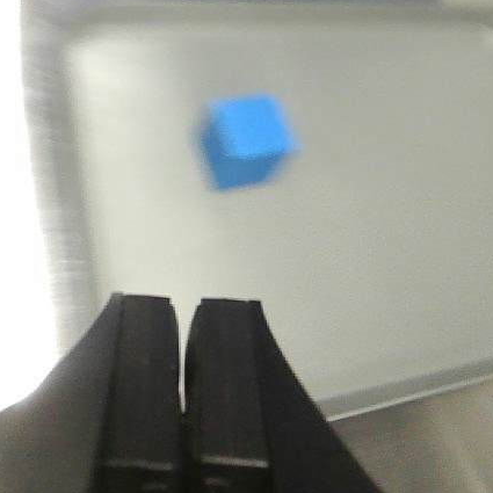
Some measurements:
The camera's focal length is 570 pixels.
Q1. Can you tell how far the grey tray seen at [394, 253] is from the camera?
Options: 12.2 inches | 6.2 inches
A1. 12.2 inches

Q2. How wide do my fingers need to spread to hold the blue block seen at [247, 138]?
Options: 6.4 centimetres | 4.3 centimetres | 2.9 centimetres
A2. 4.3 centimetres

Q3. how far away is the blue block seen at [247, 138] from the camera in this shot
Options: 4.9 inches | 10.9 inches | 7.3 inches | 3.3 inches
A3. 10.9 inches

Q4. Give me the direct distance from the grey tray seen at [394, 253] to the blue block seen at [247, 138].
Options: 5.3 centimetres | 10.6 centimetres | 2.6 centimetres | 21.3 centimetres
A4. 10.6 centimetres

